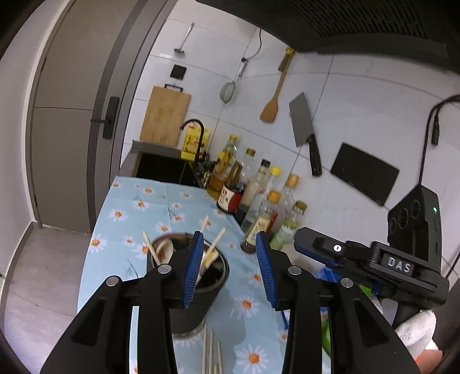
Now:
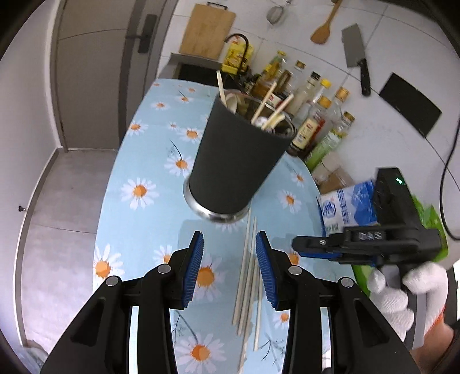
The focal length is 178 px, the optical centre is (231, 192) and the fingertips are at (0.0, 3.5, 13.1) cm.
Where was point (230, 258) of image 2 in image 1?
[191, 368]
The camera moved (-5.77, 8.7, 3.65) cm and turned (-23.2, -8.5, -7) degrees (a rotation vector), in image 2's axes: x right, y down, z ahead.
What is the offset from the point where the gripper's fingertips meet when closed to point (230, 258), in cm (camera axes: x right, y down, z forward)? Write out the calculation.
Same point in image 1: (191, 368)
Lens distortion: too large to triangulate
Depth ≈ 24.3 cm
Right of the camera ≈ 0.0 cm
Down from the camera ≈ 9.5 cm
Offset = (right, down, depth) - fingertips = (0.0, 9.5, 24.3) - (0.0, 3.5, 13.1) = (0.0, 6.0, 11.2) cm
Would closing now pinch that exact spot? no
